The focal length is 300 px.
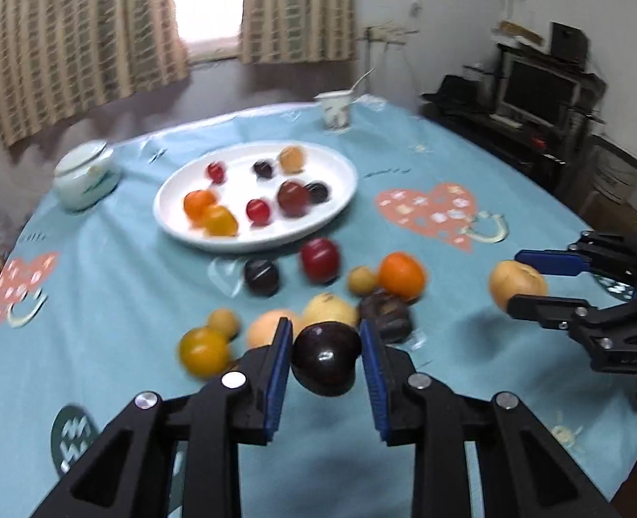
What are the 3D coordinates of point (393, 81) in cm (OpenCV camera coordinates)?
(35.1, -83.4, 117.7)

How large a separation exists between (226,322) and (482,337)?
0.214 metres

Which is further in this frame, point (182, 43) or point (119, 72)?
point (182, 43)

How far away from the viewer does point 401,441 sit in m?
0.065

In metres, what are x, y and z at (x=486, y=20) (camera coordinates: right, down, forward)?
(0.932, -1.318, 1.023)

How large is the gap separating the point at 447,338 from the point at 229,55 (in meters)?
1.161

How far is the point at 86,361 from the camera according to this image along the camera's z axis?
0.624 ft

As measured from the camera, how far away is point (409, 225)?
329 millimetres

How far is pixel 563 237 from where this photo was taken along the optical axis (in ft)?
1.005

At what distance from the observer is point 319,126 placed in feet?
1.892

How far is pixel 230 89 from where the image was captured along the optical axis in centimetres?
98.6

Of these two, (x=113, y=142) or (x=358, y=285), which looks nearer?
(x=358, y=285)

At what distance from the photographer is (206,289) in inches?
10.30

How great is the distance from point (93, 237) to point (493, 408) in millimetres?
439

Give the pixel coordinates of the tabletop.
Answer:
(445,377)

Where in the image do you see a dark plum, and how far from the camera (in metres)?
[325, 361], 0.112 metres

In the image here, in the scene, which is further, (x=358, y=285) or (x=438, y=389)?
(x=358, y=285)

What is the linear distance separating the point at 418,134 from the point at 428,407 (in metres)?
0.575

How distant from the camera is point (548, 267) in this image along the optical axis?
0.161 meters
